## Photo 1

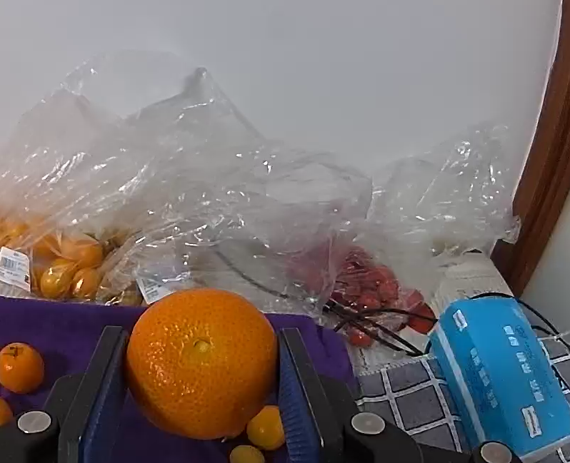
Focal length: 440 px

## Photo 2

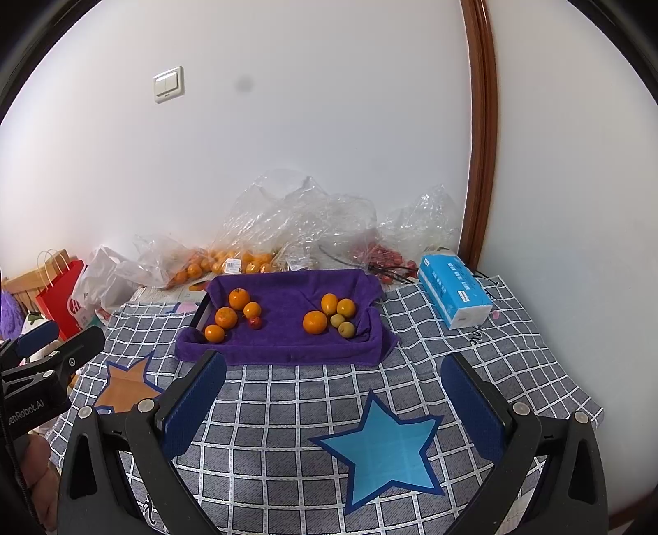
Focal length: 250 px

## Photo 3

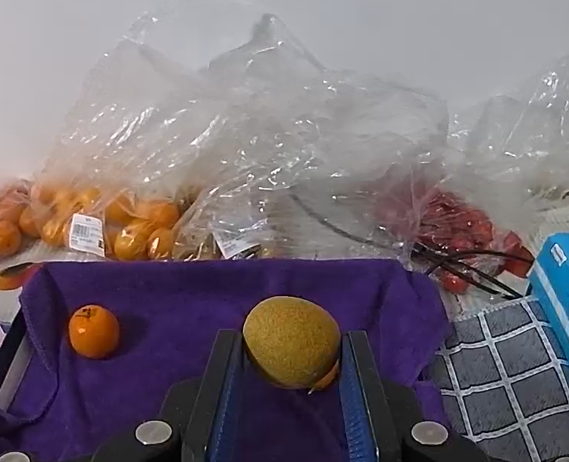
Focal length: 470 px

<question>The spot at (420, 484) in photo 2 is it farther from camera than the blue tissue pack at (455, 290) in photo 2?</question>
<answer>No</answer>
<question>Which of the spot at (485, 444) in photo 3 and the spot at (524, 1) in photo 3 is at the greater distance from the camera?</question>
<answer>The spot at (524, 1) in photo 3</answer>
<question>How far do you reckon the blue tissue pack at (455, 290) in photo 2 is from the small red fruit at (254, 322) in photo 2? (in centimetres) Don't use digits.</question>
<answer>Thirty-five centimetres</answer>
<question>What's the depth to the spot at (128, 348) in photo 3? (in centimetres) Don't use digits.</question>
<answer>Thirty-six centimetres</answer>
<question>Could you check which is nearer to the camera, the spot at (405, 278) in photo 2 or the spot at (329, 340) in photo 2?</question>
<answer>The spot at (329, 340) in photo 2</answer>
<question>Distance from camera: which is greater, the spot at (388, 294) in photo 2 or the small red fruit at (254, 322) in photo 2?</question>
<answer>The spot at (388, 294) in photo 2</answer>
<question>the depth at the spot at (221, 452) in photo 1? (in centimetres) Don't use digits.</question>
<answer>Twenty-nine centimetres</answer>
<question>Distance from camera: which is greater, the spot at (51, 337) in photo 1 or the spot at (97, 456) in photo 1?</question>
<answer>The spot at (51, 337) in photo 1</answer>
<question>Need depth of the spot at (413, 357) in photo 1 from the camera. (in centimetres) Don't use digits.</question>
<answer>Forty centimetres</answer>
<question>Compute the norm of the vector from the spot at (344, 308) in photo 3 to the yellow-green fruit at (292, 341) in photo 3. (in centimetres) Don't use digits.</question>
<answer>Twenty-six centimetres</answer>
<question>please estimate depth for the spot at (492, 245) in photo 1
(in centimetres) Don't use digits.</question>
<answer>Sixty-one centimetres</answer>
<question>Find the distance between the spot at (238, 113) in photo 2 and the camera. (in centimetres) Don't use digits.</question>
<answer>Forty-seven centimetres</answer>
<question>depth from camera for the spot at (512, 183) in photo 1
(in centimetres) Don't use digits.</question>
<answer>Fifty-six centimetres</answer>
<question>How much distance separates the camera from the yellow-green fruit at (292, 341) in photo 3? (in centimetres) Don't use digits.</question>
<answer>Eleven centimetres</answer>
